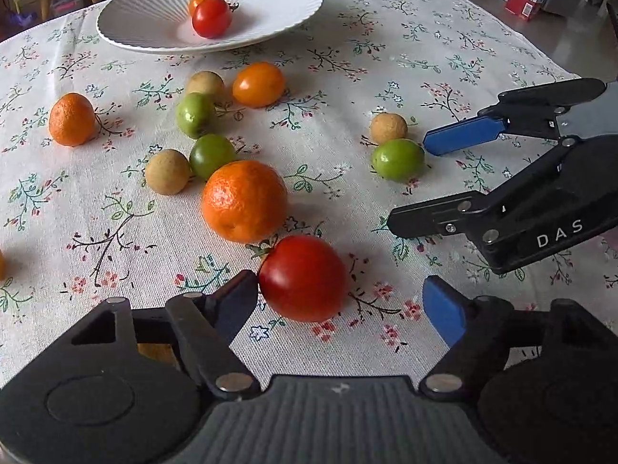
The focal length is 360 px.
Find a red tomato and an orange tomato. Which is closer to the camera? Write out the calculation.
Red tomato: at (211, 17), depth ≈ 26.1 cm
Orange tomato: at (258, 84), depth ≈ 22.8 cm
Comparison: 22.8 < 26.1
Answer: orange tomato
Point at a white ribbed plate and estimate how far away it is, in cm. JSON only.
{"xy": [159, 13], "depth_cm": 28.3}
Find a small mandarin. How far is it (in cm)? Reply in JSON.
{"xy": [70, 119], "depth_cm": 17.9}
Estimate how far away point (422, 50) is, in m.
0.34
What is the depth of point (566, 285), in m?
0.19
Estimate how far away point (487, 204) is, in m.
0.14
